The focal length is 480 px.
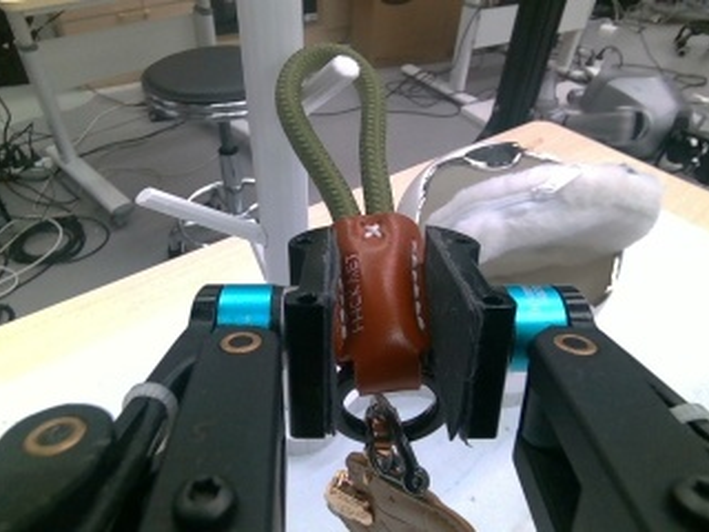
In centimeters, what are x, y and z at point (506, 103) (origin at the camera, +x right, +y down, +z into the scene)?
(40.8, -44.0, 130.6)

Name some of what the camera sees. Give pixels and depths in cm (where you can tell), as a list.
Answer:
- metal clasp [391, 442]
- angled peg [200, 211]: 17.2 cm

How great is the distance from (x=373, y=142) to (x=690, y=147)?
6.625 ft

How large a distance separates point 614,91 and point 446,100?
749 millimetres

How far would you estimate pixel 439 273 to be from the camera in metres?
0.10

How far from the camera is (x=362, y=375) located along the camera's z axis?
97 millimetres

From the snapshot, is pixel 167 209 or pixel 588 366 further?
pixel 167 209

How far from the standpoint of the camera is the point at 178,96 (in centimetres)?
91.0

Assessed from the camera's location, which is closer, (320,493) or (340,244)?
(340,244)

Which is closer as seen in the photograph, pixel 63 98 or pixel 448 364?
pixel 448 364

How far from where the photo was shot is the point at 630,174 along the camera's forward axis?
22.7 centimetres

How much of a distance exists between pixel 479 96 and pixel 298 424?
2401 millimetres

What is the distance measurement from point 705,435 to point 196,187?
1.67 m

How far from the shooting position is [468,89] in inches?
91.25

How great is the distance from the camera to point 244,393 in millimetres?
63

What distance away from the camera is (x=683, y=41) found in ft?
9.99

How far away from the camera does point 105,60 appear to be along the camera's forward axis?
1.51 metres

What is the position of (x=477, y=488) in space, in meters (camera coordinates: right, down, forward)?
(0.065, 0.118, 0.257)
